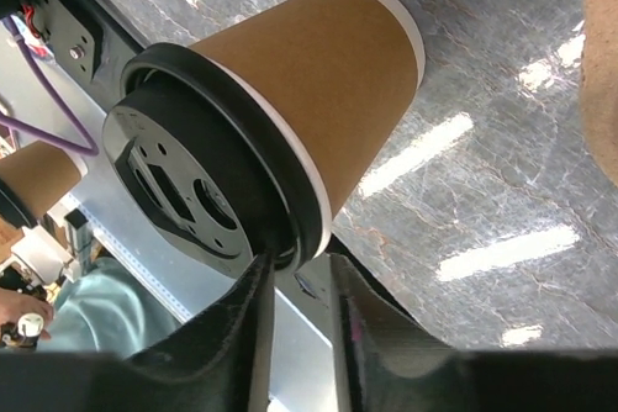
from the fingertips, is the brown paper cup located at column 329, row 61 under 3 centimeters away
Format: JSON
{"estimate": false}

